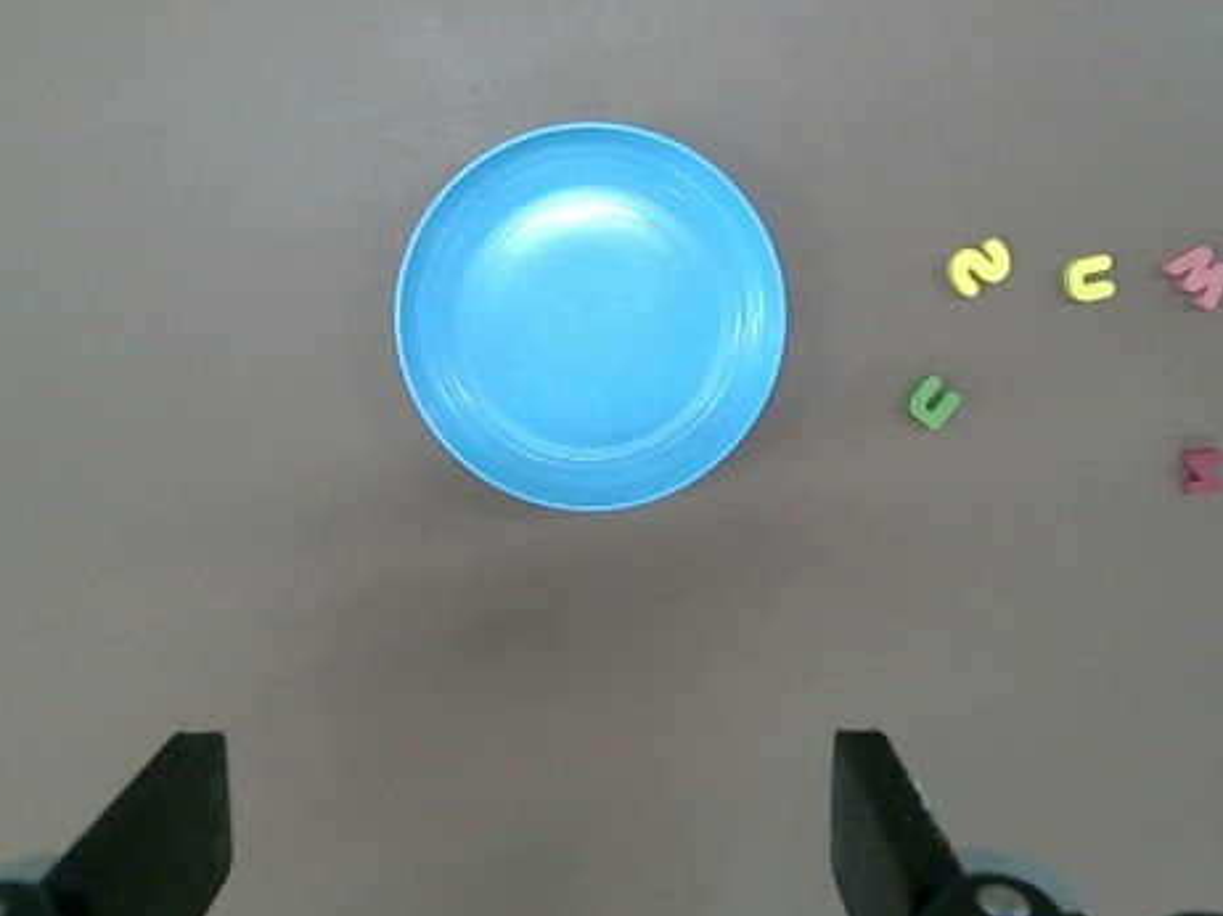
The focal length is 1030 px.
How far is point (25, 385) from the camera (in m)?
0.535
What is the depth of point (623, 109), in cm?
53.1
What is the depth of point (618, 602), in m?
0.567
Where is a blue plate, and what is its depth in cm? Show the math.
Position in the image: (594, 287)
Endpoints: (395, 317), (784, 317)
Apparent size = 784 − 395 = 389 px
Actual size ≈ 19.8 cm
Depth = focal length × actual size ÷ apparent size = 1030 × 19.8 ÷ 389 = 52.4 cm
